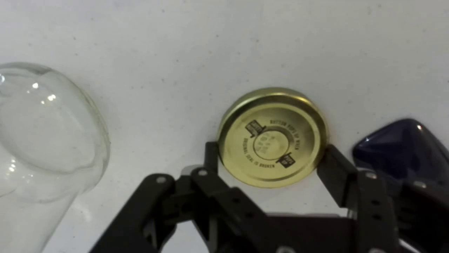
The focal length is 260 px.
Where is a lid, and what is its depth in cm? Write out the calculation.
Location: (272, 140)
Endpoints: (218, 138), (327, 138)
Apparent size = 327 - 218 = 109 px
Real size ≈ 6.4 cm
Distance from the camera = focal length · real size / apparent size = 260 · 6.4 / 109 = 15.3 cm
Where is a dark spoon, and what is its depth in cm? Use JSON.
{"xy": [399, 151], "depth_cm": 15.0}
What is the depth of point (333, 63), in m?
0.137
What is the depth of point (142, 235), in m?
0.082
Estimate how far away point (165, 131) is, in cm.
16.3
